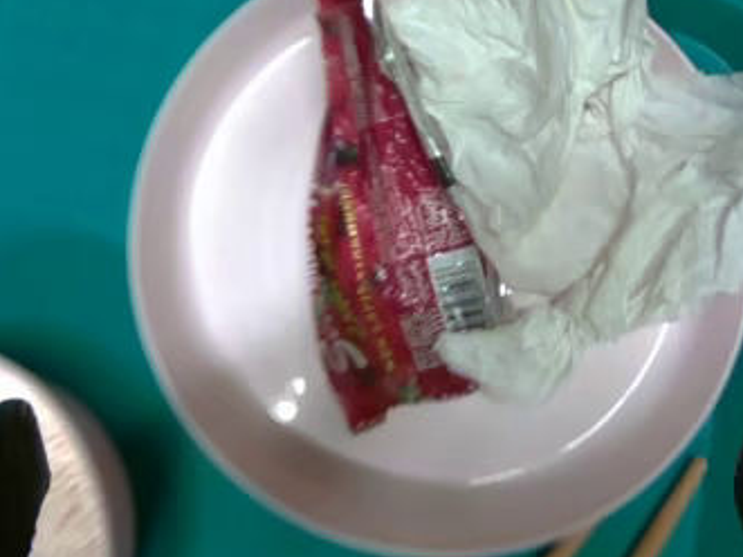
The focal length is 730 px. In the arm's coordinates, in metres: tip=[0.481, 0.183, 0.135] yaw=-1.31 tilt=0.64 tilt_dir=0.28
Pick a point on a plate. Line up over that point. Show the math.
Plate: pixel (225, 293)
Spot straight below the gripper: (394, 383)
Gap right in the image ≈ -0.054 m
Gap up in the image ≈ 0.027 m
Image right, in the arm's axes = (cos(yaw), sin(yaw)) = (cos(-1.31), sin(-1.31)) = (0.258, -0.966)
Image up, in the arm's axes = (-sin(yaw), cos(yaw)) = (0.966, 0.258)
Move = gap right × image right + gap up × image up = -0.054 × (0.258, -0.966) + 0.027 × (0.966, 0.258) = (0.012, 0.059) m
Goal = tip + move = (0.481, 0.183) + (0.012, 0.059) = (0.493, 0.242) m
Distance to move = √(0.012² + 0.059²) = 0.060 m
Already lined up (within 0.02 m)? 0.060 ≥ 0.02, so no
